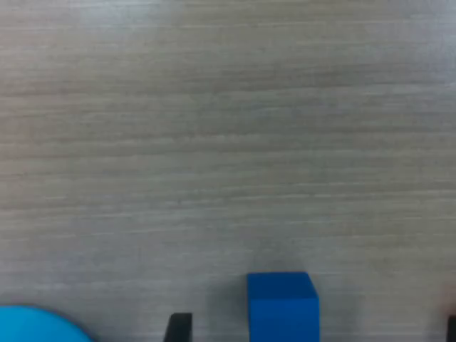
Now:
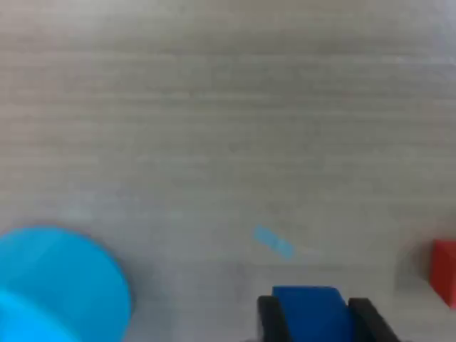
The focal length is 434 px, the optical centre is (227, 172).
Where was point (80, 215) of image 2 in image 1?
[53, 286]
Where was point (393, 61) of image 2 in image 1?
[408, 93]
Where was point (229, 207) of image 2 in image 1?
[226, 268]
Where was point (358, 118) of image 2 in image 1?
[370, 160]
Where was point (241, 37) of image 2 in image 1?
[230, 74]
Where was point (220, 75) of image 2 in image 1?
[208, 118]
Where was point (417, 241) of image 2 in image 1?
[449, 297]
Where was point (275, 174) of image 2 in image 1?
[278, 228]
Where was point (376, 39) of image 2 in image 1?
[387, 69]
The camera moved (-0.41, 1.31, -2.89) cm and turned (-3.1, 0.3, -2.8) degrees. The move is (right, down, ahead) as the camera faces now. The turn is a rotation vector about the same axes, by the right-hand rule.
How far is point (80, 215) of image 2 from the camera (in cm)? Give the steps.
Same point in image 1: (53, 286)
Lens distortion: small
Without the rotation = (53, 286) rotated by (3.1, -0.3, 2.8) degrees = (48, 253)
Disparity in y = 253 - 215 = 38 px
Pixels from centre = 253 - 172 = 81 px
Depth = (focal length * move down - pixels from centre * move ahead) / disparity = (434 * 1.31 - 81 * (-2.89)) / 38 = (568.54 - (-234.09)) / 38 = 802.63 / 38 = 21.1 cm
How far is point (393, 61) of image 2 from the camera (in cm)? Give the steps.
Same point in image 1: (408, 93)
Lens distortion: small
Without the rotation = (408, 93) rotated by (3.1, -0.3, 2.8) degrees = (412, 78)
Disparity in x = 412 - 393 = 19 px
Pixels from centre = 412 - 227 = 185 px
Depth = (focal length * move right - pixels from centre * move ahead) / disparity = (434 * (-0.41) - 185 * (-2.89)) / 19 = (-177.94 - (-534.65)) / 19 = 356.71 / 19 = 18.8 cm
